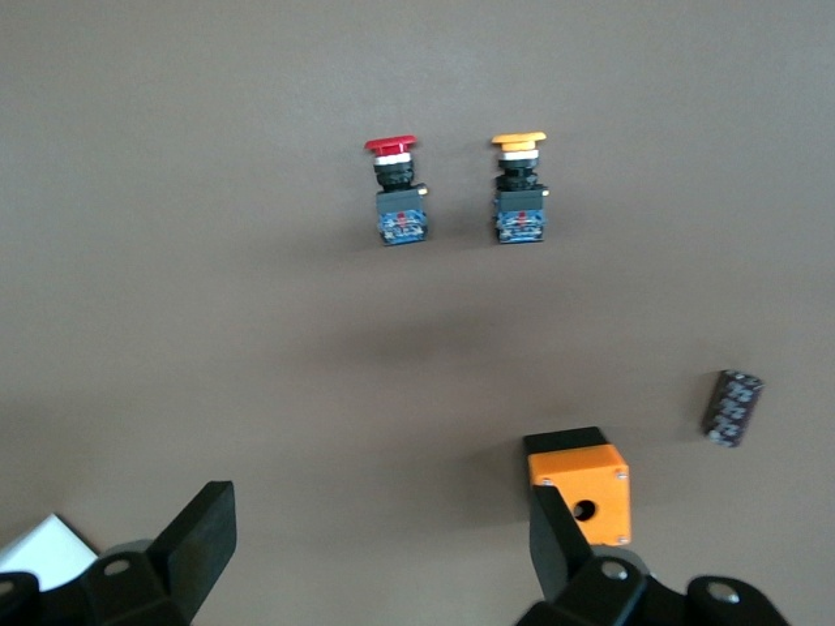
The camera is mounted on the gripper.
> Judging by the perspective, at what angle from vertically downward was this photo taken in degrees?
Approximately 17°.
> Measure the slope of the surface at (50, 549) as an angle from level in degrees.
Approximately 89°.
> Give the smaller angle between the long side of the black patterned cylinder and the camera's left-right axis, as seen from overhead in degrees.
Approximately 78°.
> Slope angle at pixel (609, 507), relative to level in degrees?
Approximately 1°.
